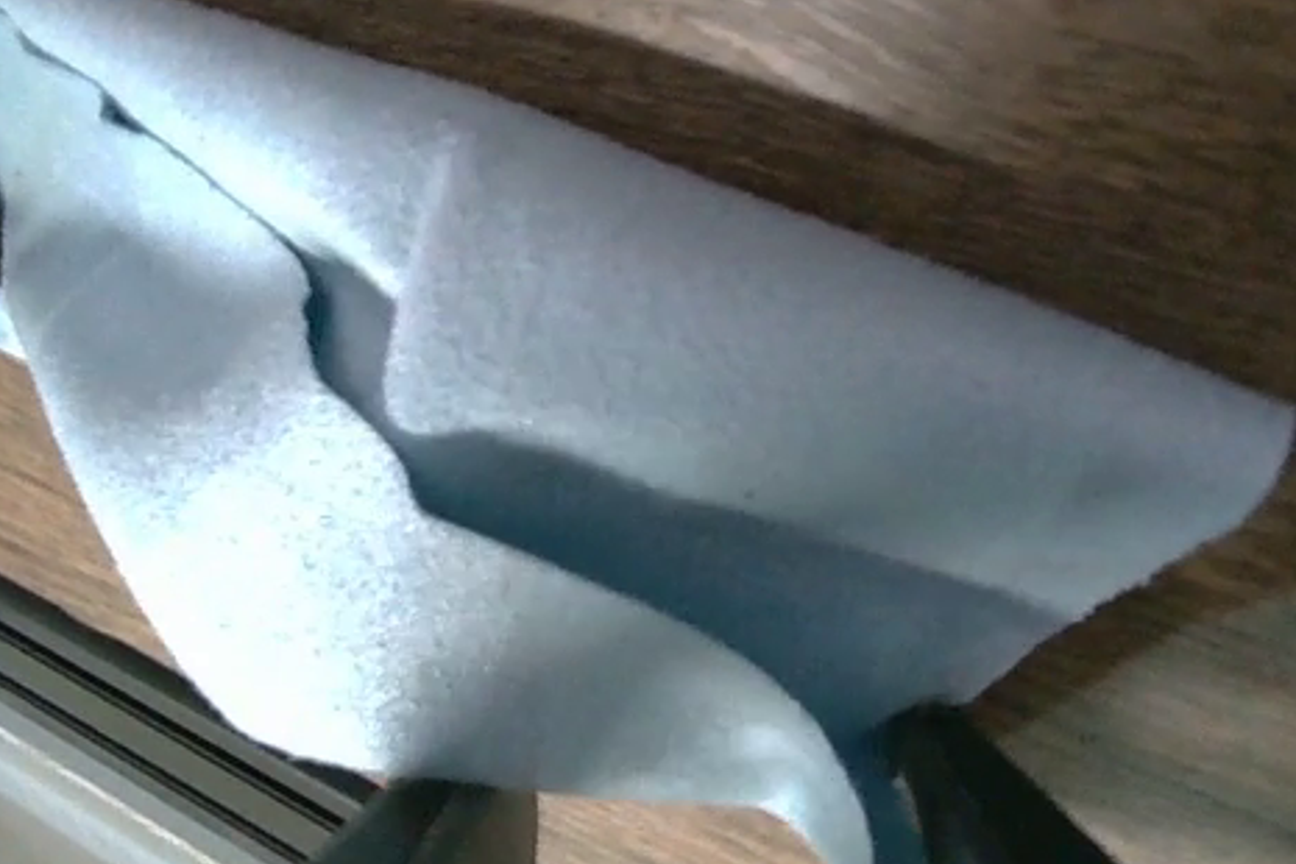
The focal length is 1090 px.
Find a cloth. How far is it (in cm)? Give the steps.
Pixel: (505, 452)
Opposite edges: (340, 762), (580, 132)
Size in the image = √((580 - 340)² + (762 - 132)²) = 674 px
Physical size ≈ 4.8 cm
Depth = focal length × physical size / size in the image = 1090 × 4.8 / 674 = 7.8 cm
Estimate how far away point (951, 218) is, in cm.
6.5
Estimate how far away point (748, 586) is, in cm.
7.5
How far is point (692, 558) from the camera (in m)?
0.074
